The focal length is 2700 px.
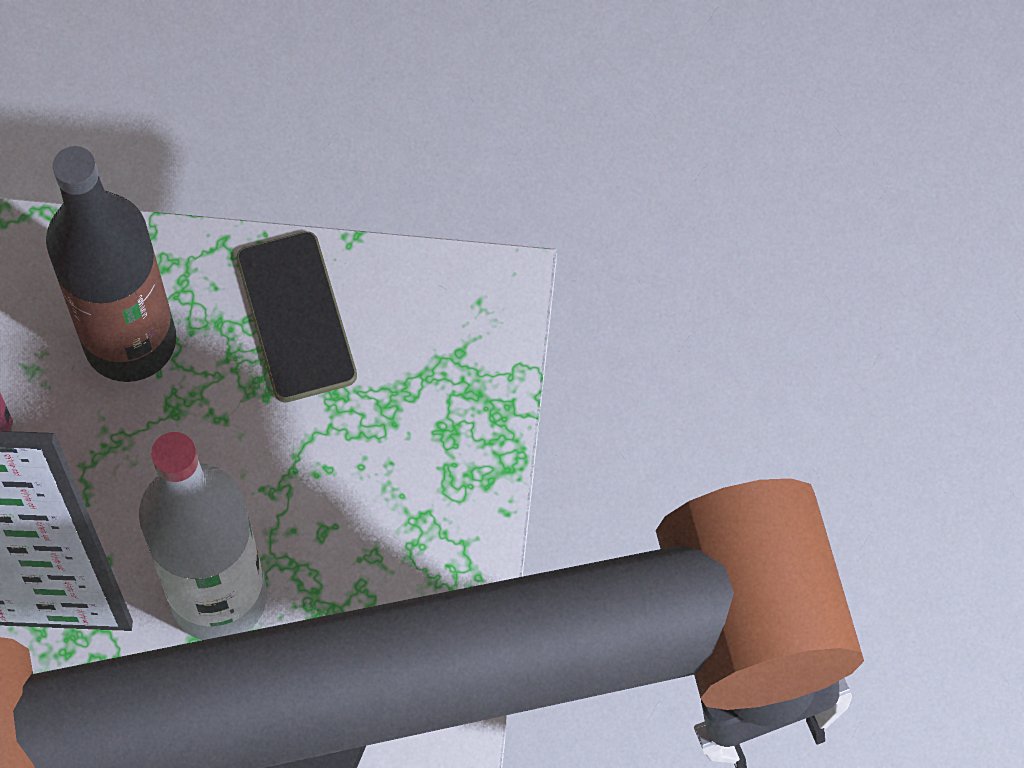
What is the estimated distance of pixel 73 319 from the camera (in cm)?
210.1

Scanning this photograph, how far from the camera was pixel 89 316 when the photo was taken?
2.061 metres

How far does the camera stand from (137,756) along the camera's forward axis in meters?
1.464

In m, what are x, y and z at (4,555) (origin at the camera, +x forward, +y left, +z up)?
(1.863, 0.350, -0.118)

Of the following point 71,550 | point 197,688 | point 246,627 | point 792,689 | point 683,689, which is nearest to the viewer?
point 197,688

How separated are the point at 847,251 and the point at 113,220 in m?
1.161

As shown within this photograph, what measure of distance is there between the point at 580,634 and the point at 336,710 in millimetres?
149

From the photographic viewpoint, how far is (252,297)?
7.195 feet

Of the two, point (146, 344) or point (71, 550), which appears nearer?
point (71, 550)

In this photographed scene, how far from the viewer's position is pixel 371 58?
9.936ft

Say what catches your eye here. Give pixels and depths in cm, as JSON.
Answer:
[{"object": "bottle", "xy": [201, 542], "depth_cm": 190.3}]

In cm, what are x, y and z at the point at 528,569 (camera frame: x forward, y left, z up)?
(279.0, -1.7, -19.2)

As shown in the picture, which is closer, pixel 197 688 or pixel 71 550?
pixel 197 688

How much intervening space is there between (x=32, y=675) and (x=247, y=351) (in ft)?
2.389

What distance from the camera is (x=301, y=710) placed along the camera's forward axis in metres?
1.492

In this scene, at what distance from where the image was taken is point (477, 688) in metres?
1.529

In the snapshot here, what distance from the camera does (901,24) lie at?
304.5 cm

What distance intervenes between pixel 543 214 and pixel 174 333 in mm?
846
